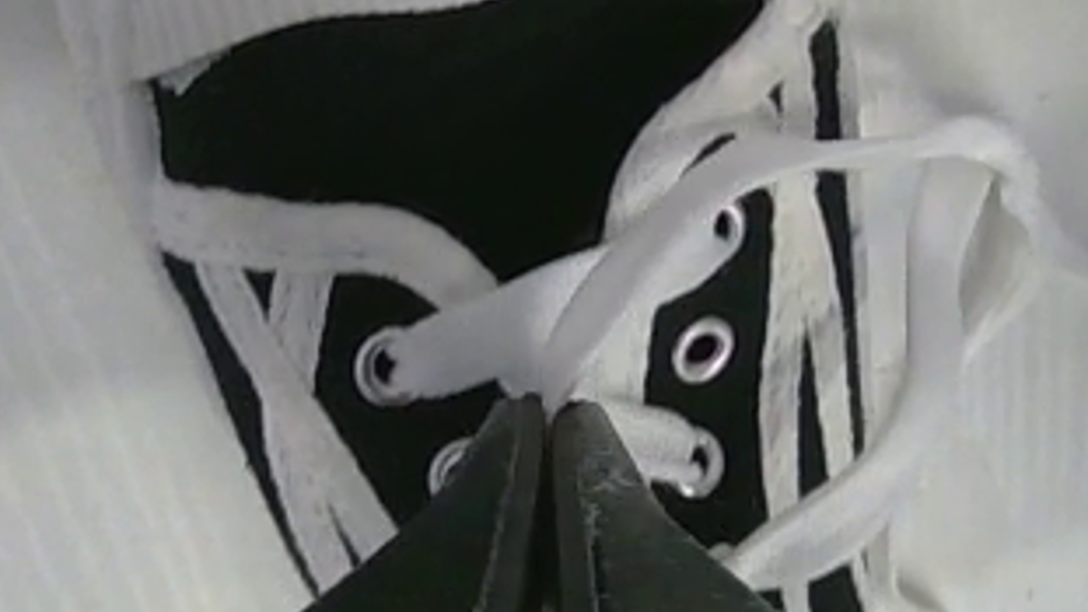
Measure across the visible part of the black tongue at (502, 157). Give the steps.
Actual span: about 3.0 cm
Opposite edges: (465, 9), (530, 266)
Apparent span = sqrt((530 - 465)^2 + (266 - 9)^2) = 265 px
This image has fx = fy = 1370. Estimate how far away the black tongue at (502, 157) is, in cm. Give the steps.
Depth = focal length * actual span / apparent span = 1370 * 3.0 / 265 = 15.5 cm
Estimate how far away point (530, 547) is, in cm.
10.5
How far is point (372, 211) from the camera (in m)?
0.147
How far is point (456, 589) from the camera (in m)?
0.092
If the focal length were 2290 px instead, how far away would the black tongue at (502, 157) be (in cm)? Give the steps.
Depth = focal length * actual span / apparent span = 2290 * 3.0 / 265 = 25.9 cm
